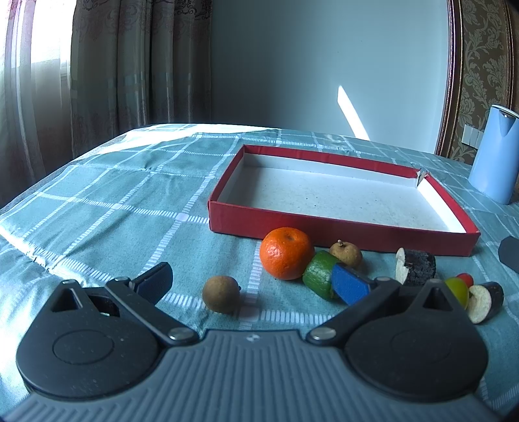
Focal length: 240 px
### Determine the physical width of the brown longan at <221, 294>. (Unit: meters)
0.026

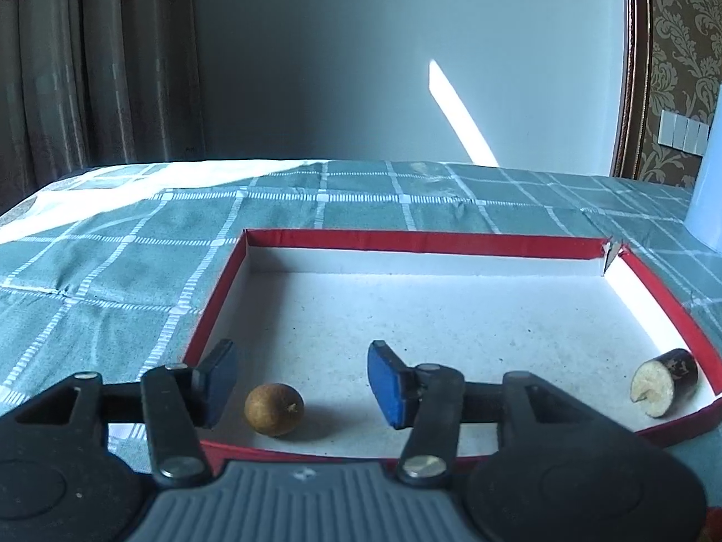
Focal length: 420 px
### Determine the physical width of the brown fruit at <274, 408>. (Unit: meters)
0.028

